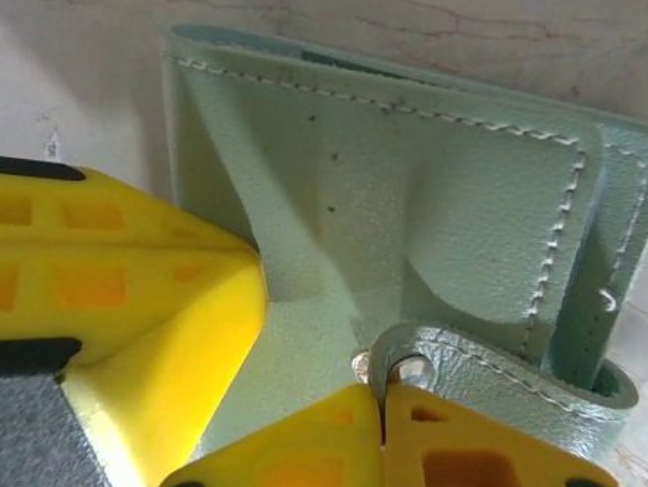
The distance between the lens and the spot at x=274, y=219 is 97 millimetres.
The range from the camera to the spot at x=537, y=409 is 88 millimetres.
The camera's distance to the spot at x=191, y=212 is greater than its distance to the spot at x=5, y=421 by 36 millimetres.
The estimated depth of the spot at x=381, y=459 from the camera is 70 millimetres.
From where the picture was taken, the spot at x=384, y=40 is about 88 millimetres away.
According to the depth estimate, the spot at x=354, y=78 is 78 millimetres from the camera.
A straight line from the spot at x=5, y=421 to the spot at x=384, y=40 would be 71 millimetres long.
